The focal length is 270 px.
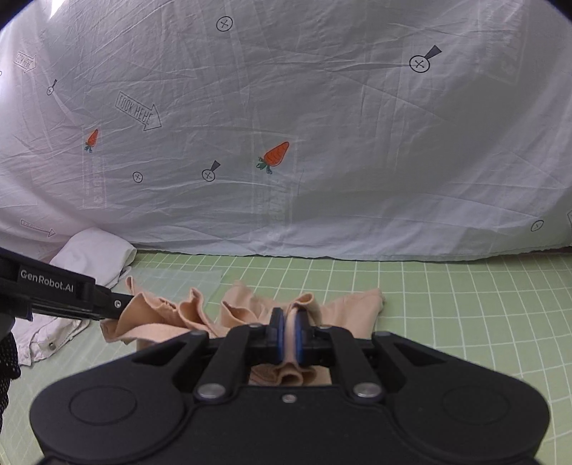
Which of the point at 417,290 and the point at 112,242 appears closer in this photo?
the point at 417,290

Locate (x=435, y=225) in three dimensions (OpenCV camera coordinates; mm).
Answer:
(225, -37, 376)

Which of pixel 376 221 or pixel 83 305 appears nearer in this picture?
pixel 83 305

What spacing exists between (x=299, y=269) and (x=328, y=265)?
4.8 centimetres

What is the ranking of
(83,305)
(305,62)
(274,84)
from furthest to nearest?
1. (274,84)
2. (305,62)
3. (83,305)

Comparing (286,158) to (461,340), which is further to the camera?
(286,158)

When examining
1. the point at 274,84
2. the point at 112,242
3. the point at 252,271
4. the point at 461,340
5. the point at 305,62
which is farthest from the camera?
the point at 112,242

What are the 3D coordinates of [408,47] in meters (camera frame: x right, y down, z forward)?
(0.153, -0.264, 0.250)

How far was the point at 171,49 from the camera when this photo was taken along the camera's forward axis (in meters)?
0.326

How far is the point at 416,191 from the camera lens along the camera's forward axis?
1.213ft

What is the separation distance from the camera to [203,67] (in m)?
0.341

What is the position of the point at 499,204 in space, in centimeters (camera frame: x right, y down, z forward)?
(30.8, -6.5, 30.3)

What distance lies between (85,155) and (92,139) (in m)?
0.048

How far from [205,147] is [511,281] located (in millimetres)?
562

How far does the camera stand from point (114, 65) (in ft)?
1.165

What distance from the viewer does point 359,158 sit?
0.371m

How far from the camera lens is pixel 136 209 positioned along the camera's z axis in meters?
0.544

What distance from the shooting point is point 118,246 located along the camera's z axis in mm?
552

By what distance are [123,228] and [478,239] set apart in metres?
0.752

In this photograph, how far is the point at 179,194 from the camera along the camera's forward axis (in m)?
0.510

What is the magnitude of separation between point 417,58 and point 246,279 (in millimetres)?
430

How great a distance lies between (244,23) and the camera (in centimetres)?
28.3

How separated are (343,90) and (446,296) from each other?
1.055 feet
